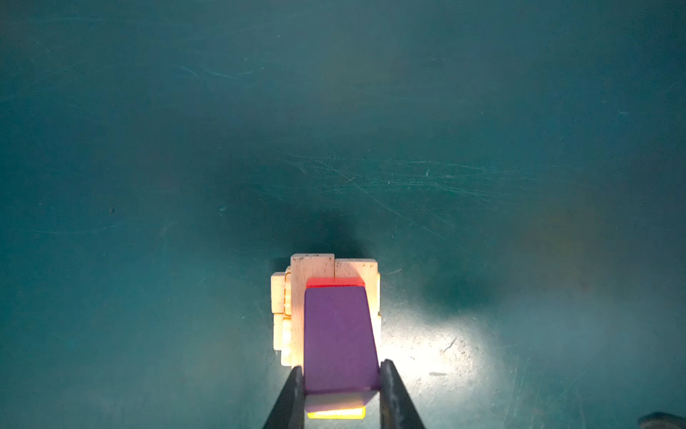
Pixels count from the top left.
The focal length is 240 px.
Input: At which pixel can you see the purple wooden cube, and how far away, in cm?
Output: (338, 334), 10.4 cm
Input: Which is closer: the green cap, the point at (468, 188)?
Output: There isn't a green cap in this view.
